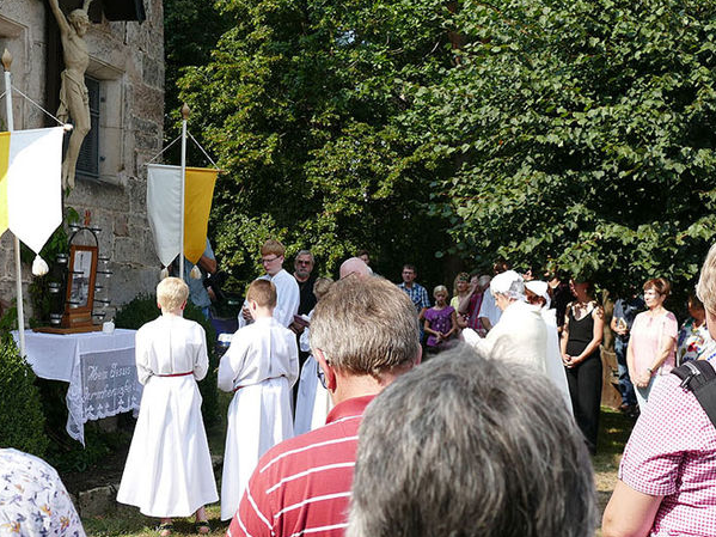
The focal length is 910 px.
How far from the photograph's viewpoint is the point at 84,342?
7757mm

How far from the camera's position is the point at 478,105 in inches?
373

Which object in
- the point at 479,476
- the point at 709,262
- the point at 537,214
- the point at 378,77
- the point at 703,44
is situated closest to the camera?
the point at 479,476

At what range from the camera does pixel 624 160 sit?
8.15 metres

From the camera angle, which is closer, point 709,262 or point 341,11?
point 709,262

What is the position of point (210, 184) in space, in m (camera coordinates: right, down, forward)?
(-1.45, -0.83, 9.05)

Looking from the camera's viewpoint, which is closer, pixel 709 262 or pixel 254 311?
pixel 709 262

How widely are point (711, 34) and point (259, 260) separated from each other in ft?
37.8

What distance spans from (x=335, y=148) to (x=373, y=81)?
1.47m

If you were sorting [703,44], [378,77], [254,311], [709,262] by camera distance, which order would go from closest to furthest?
1. [709,262]
2. [254,311]
3. [703,44]
4. [378,77]

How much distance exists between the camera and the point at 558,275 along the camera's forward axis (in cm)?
931

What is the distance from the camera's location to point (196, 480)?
6589 millimetres

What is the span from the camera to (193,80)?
18557mm

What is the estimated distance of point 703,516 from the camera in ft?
7.55

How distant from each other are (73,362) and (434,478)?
6.84 metres

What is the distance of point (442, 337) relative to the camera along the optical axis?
12629 mm

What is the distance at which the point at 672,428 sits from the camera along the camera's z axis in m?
2.31

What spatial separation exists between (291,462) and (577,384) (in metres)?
8.08

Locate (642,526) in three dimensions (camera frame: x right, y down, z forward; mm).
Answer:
(737, 668, 2376)

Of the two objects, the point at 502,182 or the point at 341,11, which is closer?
the point at 502,182

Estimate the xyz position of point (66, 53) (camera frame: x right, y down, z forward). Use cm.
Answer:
(-271, -200, 850)

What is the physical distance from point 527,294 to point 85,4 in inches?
203

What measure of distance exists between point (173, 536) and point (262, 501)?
15.6 feet
